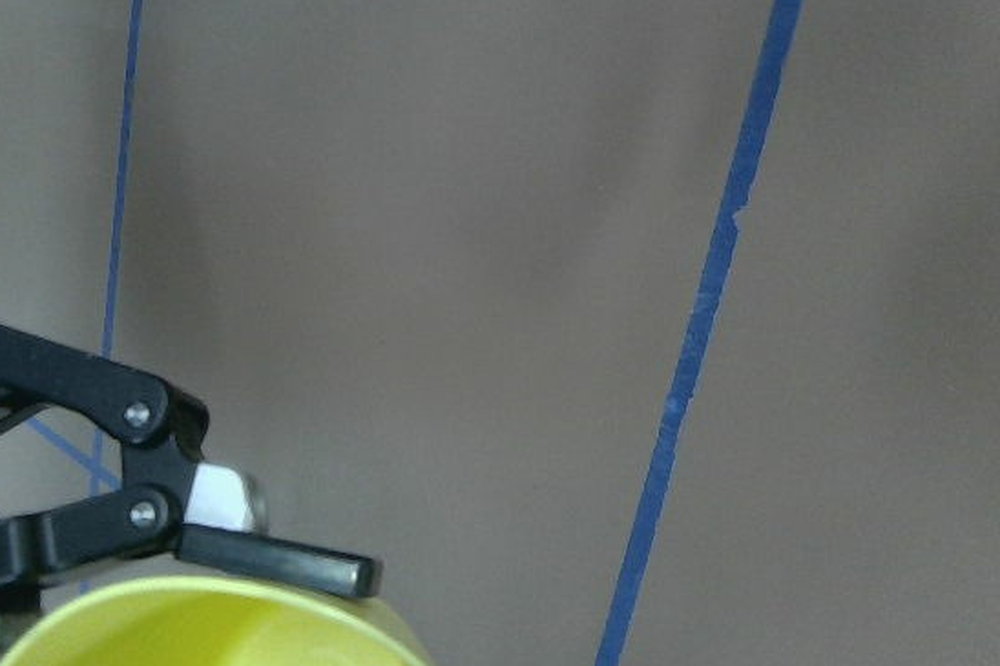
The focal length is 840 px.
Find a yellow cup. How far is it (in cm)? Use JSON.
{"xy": [154, 643], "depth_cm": 18.9}
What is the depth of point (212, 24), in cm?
50.7
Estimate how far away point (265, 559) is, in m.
0.162
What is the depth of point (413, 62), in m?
0.418
